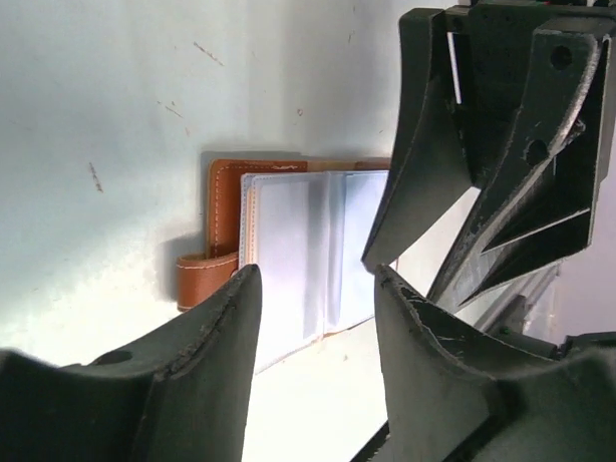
[INFO] the brown card holder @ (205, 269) offset left or right of the jaws: Left by 0.045 metres
